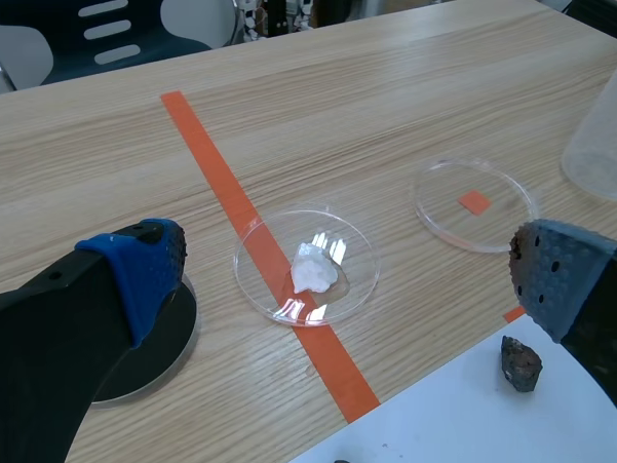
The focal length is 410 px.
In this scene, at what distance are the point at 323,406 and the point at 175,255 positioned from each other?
5.27 inches

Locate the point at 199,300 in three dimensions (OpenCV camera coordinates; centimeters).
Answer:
(-6.5, 4.1, 23.9)

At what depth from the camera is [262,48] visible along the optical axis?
1.451 feet

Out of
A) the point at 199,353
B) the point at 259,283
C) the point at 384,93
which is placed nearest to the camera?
the point at 199,353

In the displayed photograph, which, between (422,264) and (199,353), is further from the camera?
(422,264)

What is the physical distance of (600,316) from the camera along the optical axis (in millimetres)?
79

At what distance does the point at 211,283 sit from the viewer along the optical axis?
24.7cm

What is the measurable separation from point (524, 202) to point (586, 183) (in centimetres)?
5.7

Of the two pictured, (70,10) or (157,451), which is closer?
(157,451)

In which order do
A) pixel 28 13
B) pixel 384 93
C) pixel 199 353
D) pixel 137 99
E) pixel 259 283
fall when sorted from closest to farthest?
1. pixel 199 353
2. pixel 259 283
3. pixel 137 99
4. pixel 384 93
5. pixel 28 13

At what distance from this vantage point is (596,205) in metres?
0.31

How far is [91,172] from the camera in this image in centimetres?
30.4

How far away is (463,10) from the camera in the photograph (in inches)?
21.35

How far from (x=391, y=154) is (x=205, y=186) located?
0.501 ft

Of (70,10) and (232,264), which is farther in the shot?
(70,10)

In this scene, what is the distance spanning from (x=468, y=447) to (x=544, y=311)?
13.4cm

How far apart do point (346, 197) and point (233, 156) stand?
97 millimetres

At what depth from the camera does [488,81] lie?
1.390ft

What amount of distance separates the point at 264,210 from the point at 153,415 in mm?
146

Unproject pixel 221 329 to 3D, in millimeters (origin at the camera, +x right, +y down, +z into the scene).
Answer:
(-49, 55, 228)

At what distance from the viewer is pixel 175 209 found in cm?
28.4

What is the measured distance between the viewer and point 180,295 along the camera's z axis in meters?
0.23

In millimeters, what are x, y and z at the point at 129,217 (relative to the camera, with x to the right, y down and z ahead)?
(-123, -10, 277)
